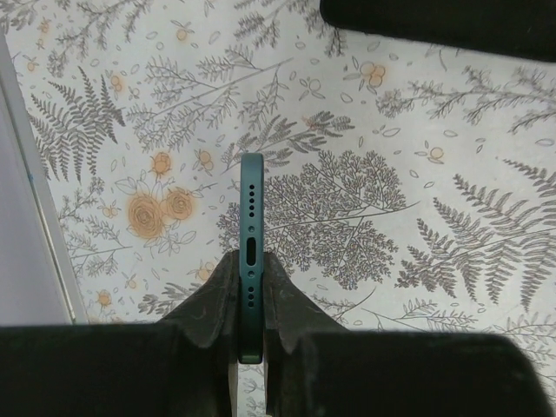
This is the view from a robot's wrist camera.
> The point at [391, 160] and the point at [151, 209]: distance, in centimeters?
Around 21.3 cm, point to point.
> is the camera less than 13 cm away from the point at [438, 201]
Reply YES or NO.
NO
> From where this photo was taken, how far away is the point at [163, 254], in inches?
Estimated at 13.7 in.
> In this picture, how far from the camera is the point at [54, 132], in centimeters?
Maybe 36.0 cm.
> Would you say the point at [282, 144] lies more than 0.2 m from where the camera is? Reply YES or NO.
YES
